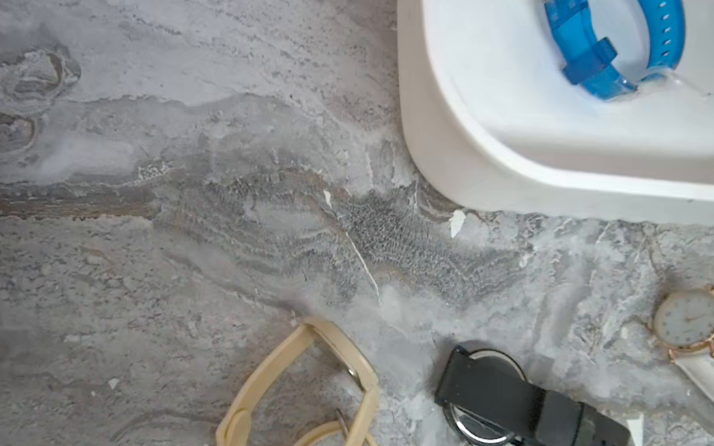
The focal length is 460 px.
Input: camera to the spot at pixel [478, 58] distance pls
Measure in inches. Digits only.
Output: 9.3
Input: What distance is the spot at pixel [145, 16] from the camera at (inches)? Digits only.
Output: 8.3
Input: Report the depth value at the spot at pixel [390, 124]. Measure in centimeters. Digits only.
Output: 22.3
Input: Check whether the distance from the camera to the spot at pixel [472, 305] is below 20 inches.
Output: Yes.
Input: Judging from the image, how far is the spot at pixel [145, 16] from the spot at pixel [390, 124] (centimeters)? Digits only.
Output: 11.3
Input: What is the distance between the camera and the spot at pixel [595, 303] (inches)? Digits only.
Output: 8.7
